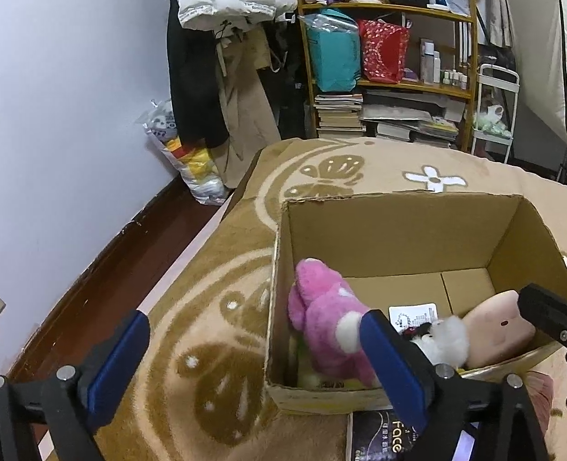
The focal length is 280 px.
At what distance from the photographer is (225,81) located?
35.96 inches

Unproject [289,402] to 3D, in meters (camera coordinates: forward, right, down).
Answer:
(0.145, 0.006, 0.101)

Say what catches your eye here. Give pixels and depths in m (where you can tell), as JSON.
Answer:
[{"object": "pink toast-shaped cushion", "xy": [500, 335]}, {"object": "pink plush bear", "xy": [327, 325], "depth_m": 0.144}, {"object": "open cardboard box", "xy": [396, 230], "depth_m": 0.238}, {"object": "wooden shelf", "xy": [417, 87], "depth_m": 0.919}, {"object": "white fluffy pompom", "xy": [448, 339], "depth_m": 0.180}, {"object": "wall", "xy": [9, 120]}]

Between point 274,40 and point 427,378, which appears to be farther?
point 274,40

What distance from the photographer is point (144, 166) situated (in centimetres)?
103.6

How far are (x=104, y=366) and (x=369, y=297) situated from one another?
25.2 centimetres

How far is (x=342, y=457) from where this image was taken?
0.538 feet

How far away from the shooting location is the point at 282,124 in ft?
3.816

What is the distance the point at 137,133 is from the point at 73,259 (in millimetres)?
548

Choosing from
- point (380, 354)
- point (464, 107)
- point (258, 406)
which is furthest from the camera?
point (464, 107)

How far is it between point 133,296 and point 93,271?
0.610 ft

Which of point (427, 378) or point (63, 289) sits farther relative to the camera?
point (63, 289)

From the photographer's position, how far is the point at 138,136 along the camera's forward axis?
969mm

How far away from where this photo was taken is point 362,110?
1.060 meters

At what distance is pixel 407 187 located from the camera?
0.403 m

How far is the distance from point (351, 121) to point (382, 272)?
94.5 centimetres

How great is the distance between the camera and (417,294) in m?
0.265

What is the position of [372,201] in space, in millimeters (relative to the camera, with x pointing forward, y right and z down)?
(217, 72, -23)
